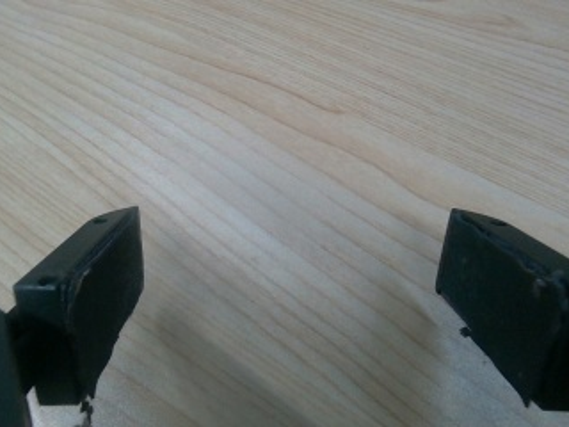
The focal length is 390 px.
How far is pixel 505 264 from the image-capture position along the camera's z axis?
2.99 inches

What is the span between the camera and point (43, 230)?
11.9cm

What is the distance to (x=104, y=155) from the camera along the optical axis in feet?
0.446

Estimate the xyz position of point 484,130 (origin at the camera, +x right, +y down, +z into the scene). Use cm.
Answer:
(7.3, -3.0, 14.8)

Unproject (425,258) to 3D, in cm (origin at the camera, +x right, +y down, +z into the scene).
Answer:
(4.2, 1.4, 12.0)

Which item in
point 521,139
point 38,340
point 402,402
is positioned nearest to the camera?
point 38,340

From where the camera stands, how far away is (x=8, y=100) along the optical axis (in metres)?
0.149

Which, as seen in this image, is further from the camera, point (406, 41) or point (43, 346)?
point (406, 41)

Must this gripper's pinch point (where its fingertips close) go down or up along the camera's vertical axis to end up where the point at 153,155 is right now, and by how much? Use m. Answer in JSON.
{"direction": "up", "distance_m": 0.027}

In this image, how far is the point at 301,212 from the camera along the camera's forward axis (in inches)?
4.98

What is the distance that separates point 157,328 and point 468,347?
0.276ft

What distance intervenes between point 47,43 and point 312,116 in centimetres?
12.8

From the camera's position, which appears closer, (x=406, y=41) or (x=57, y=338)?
(x=57, y=338)

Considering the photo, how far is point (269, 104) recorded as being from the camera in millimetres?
152

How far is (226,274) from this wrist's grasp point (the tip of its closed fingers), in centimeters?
2.0

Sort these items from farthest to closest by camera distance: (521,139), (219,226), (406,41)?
(406,41) > (521,139) > (219,226)

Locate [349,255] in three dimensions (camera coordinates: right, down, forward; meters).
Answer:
(0.019, 0.013, 0.119)

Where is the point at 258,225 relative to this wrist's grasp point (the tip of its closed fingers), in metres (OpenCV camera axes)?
(-0.008, -0.003, 0.011)

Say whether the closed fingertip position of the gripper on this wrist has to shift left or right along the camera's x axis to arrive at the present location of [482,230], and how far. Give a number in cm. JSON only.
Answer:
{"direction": "right", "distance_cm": 4.2}

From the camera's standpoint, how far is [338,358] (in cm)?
10.4

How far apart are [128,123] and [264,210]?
0.066m

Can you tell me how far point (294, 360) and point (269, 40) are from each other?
0.136 meters

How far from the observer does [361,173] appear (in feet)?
0.445

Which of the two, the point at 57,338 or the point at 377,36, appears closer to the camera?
the point at 57,338

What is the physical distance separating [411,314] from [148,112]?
0.117m

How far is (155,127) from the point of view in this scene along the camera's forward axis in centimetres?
14.4

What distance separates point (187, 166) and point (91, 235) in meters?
0.064
